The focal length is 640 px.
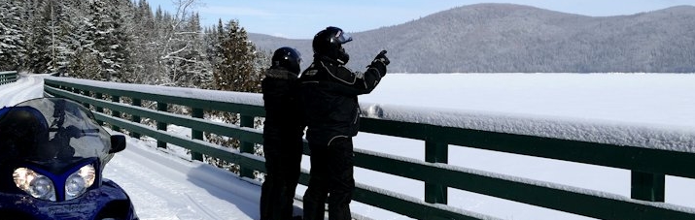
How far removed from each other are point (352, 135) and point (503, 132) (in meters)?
1.23

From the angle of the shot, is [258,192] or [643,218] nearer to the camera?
[643,218]

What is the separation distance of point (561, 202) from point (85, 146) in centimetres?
298

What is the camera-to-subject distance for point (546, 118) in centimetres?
418

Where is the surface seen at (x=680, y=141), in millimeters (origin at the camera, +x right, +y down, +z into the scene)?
(1782, 171, 3360)

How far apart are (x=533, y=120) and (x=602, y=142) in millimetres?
550

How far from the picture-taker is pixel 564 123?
159 inches

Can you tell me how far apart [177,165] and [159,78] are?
2884 cm

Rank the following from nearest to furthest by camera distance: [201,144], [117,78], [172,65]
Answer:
[201,144] < [172,65] < [117,78]

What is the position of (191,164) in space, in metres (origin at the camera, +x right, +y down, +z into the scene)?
(-2.30, 0.81, 9.66)

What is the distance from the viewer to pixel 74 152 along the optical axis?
392 centimetres

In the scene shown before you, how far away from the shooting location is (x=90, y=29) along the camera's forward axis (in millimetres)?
63561

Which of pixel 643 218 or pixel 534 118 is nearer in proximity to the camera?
pixel 643 218

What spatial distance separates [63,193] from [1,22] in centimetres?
7816

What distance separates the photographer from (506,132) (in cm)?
441

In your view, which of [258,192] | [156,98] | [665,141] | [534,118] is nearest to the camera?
[665,141]

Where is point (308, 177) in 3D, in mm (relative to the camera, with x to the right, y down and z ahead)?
(-417, 735, 6989)

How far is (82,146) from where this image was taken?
400 cm

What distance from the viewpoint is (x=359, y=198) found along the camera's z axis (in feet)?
19.7

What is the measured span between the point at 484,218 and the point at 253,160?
3.86 metres

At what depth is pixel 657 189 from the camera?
138 inches

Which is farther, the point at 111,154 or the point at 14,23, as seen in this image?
the point at 14,23

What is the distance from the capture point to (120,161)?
10409mm
